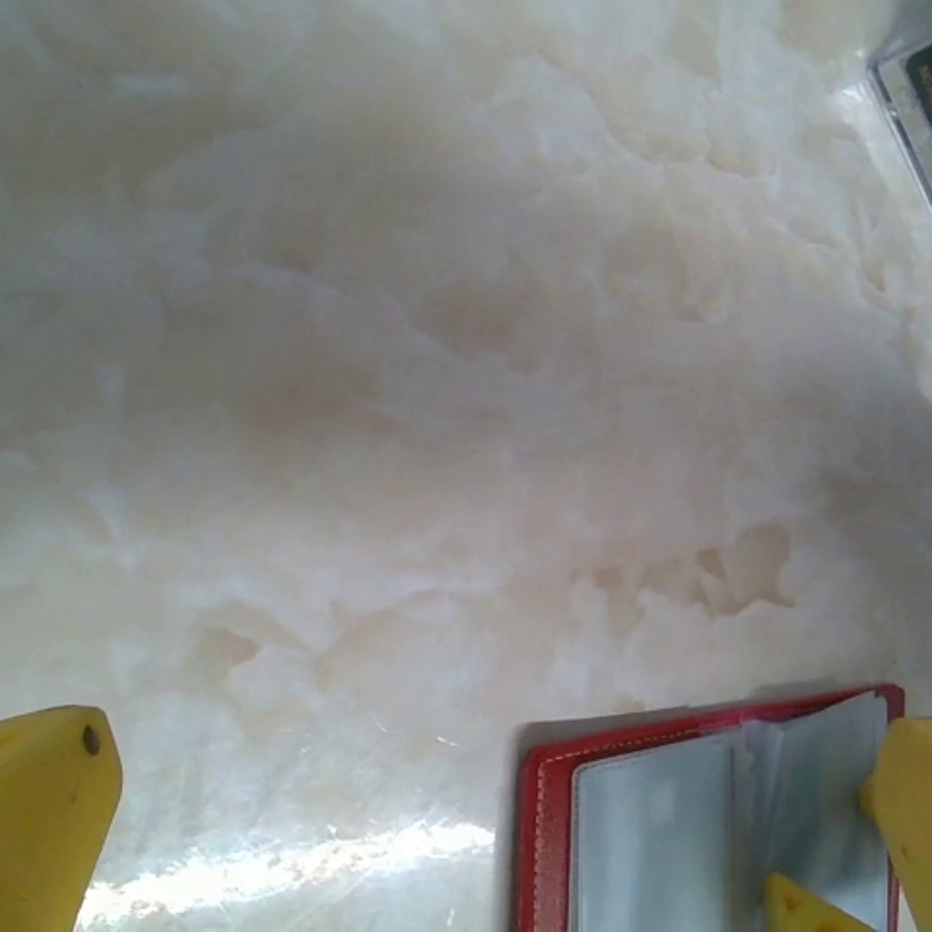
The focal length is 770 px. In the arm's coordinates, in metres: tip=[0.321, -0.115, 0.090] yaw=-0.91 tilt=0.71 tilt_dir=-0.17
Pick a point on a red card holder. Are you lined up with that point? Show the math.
Red card holder: pixel (544, 806)
Spot straight below the gripper: (298, 635)
Offset right in the picture ≈ 0.060 m
Offset up in the picture ≈ -0.047 m
Picture right, in the arm's axes = (cos(yaw), sin(yaw)) = (cos(-0.91), sin(-0.91)) = (0.614, -0.790)
Picture up, in the arm's axes = (-sin(yaw), cos(yaw)) = (0.790, 0.614)
Move = offset right × picture right + offset up × picture up = 0.060 × (0.614, -0.790) + (-0.047) × (0.790, 0.614) = (0.000, -0.076) m
New position = tip + move = (0.321, -0.115) + (0.000, -0.076) = (0.321, -0.191) m
Distance to move = √(0.000² + (-0.076)²) = 0.076 m
Lined up (within 0.02 m)? 0.076 ≥ 0.02, so no
